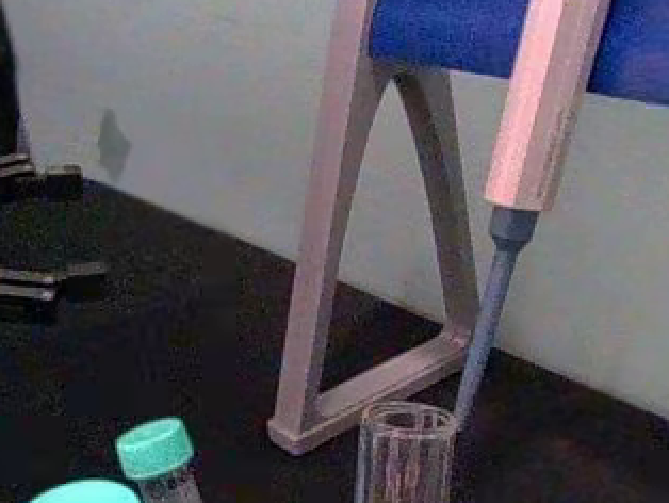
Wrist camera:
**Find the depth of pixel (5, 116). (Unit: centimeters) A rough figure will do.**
About 102 cm.

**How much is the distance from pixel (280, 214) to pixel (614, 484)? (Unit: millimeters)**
About 381 mm.

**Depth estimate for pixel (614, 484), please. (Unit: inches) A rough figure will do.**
About 17 in.

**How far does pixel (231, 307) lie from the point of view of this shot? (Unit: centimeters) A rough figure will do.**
About 64 cm.

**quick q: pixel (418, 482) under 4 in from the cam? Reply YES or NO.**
NO.

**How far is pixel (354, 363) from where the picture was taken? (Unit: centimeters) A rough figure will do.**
About 55 cm.

